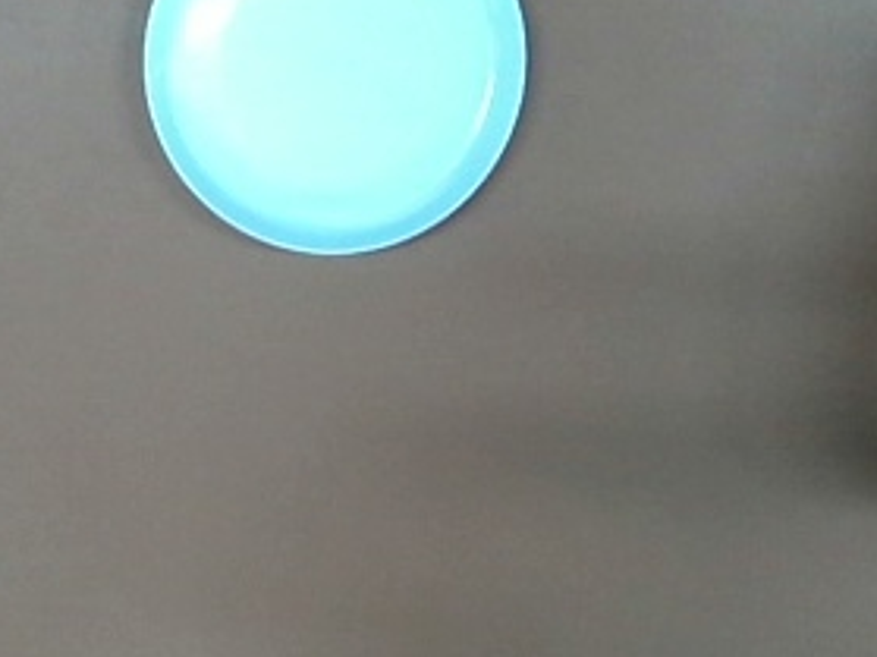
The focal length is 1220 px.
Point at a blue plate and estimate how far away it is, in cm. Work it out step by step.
Position in the image: (334, 58)
Endpoints: (146, 59), (523, 59)
Size in pixels = 523 - 146 = 377 px
Actual size ≈ 18.5 cm
Distance from the camera = focal length × actual size / size in pixels = 1220 × 18.5 / 377 = 59.9 cm
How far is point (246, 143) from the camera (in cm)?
61.2
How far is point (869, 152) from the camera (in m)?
0.605
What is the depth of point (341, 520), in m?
0.651
